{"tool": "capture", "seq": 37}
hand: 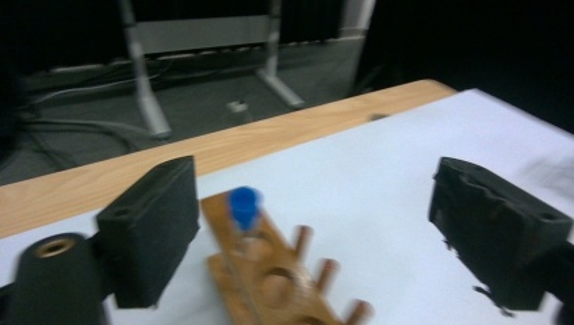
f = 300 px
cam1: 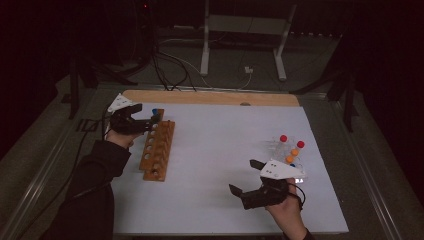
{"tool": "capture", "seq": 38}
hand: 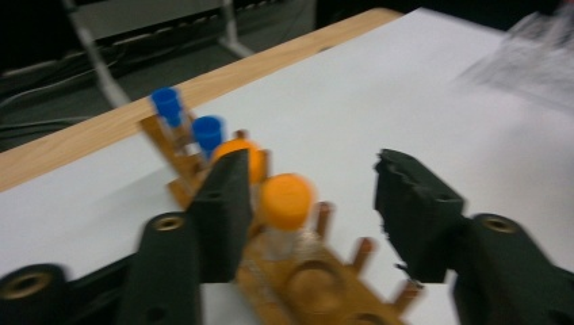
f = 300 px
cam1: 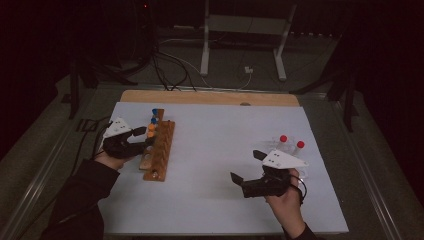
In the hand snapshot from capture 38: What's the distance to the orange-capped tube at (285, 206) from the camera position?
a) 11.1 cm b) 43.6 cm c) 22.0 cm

a) 11.1 cm

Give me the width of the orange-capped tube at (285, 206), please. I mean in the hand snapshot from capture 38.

1.6 cm

